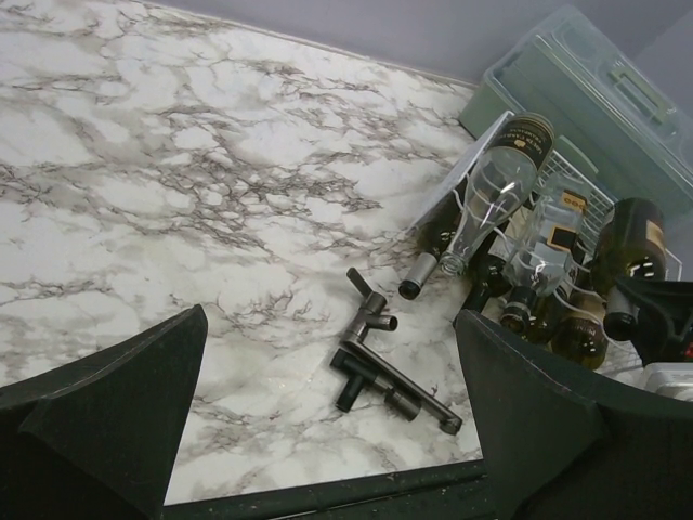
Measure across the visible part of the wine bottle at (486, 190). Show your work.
True span: about 7.1 cm
Edge pixels: (469, 180), (517, 208)
Span in pixels = sqrt((517 - 469)^2 + (208 - 180)^2) = 56 px
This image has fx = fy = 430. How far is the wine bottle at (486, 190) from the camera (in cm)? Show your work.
Depth = focal length * true span / span in pixels = 430 * 7.1 / 56 = 54.5 cm
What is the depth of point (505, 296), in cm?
66.2
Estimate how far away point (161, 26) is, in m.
0.652
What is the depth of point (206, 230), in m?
0.546
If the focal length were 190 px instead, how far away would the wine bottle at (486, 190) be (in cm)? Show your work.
Depth = focal length * true span / span in pixels = 190 * 7.1 / 56 = 24.1 cm
